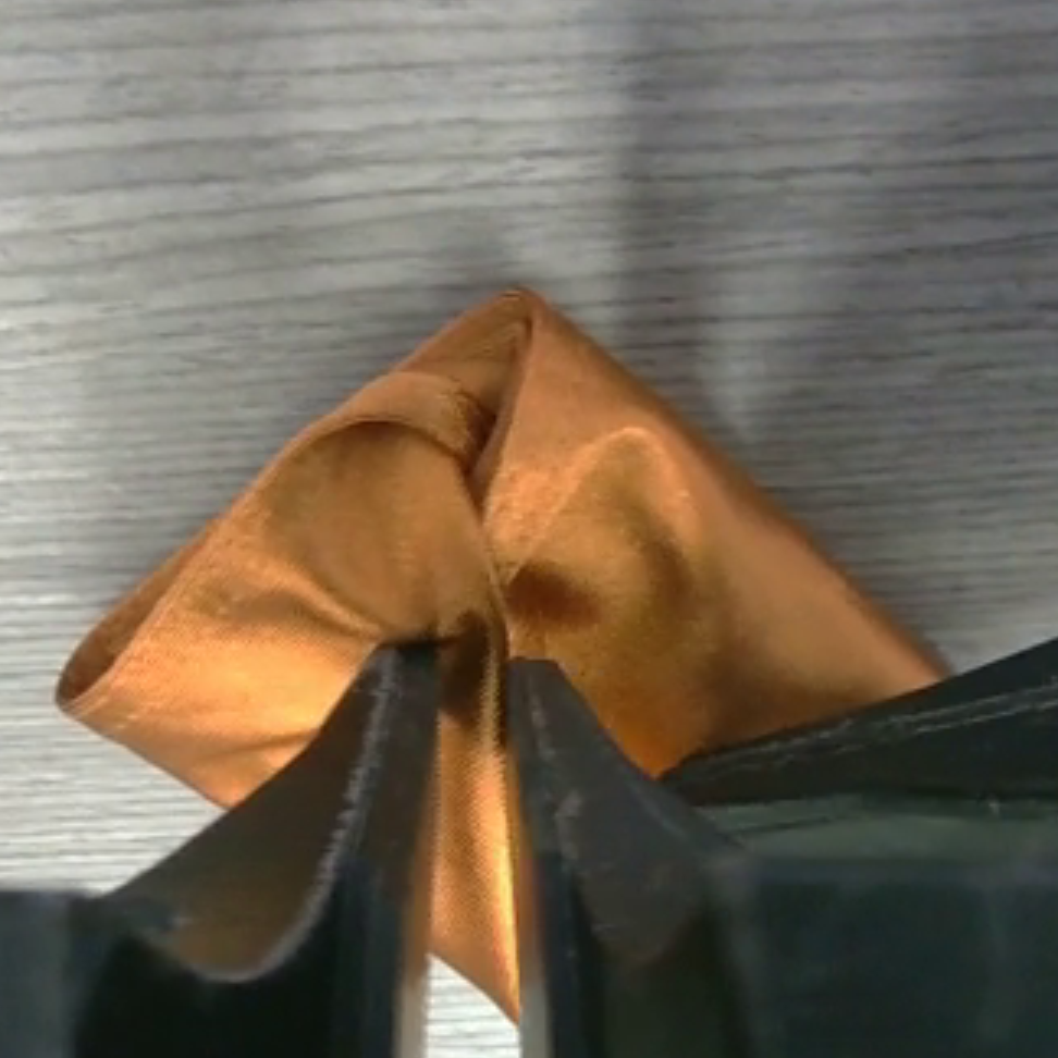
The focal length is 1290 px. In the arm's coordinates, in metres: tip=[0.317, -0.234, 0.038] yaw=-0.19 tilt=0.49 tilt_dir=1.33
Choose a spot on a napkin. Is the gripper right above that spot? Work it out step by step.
Napkin: at (609, 553)
Where the gripper would land: (467, 683)
Offset right in the picture ≈ 0.015 m
Offset up in the picture ≈ 0.015 m
Picture right, in the arm's axes = (cos(yaw), sin(yaw)) = (cos(-0.19), sin(-0.19)) = (0.982, -0.189)
Picture up, in the arm's axes = (-sin(yaw), cos(yaw)) = (0.189, 0.982)
Move = offset right × picture right + offset up × picture up = 0.015 × (0.982, -0.189) + 0.015 × (0.189, 0.982) = (0.018, 0.012) m
Goal = tip + move = (0.317, -0.234) + (0.018, 0.012) = (0.335, -0.222) m
Distance to move = √(0.018² + 0.012²) = 0.022 m
Lined up (within 0.02 m)? 0.022 ≥ 0.02, so no
